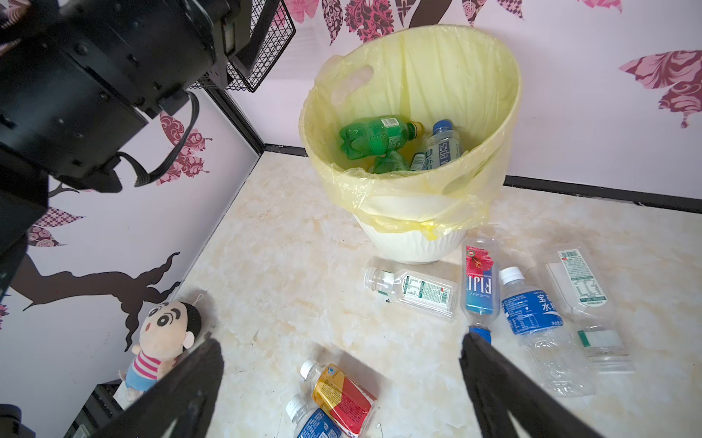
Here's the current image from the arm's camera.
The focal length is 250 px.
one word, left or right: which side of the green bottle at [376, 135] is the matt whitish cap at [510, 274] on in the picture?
Right.

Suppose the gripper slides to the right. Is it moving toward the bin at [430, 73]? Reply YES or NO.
YES.

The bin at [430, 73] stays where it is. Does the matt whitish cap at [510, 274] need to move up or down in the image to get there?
Up.

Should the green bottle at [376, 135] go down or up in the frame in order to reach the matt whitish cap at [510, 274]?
Down.

